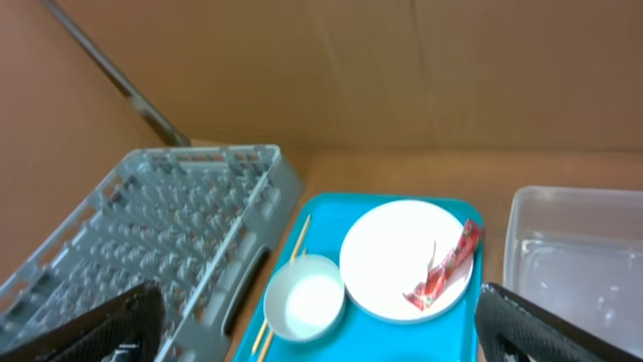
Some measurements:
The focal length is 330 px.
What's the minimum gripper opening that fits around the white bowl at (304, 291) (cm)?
11.4 centimetres
